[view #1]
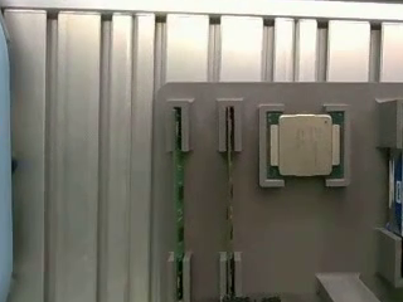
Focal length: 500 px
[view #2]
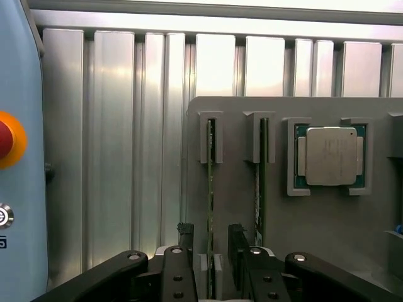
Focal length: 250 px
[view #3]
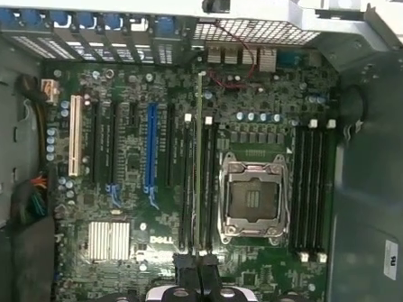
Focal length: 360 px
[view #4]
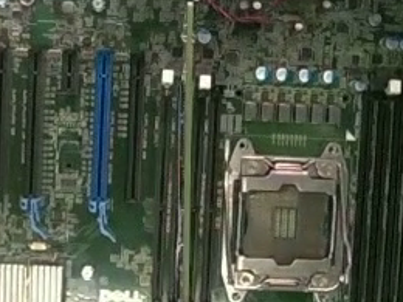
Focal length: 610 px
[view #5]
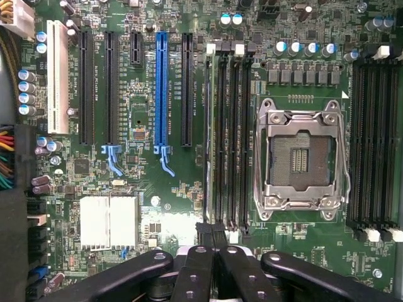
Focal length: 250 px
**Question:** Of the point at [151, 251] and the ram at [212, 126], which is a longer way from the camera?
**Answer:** ram at [212, 126]

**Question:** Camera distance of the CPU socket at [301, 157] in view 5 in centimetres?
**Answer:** 20.9

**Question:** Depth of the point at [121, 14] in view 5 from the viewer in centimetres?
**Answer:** 20.2

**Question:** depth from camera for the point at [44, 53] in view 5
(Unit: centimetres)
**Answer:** 19.9

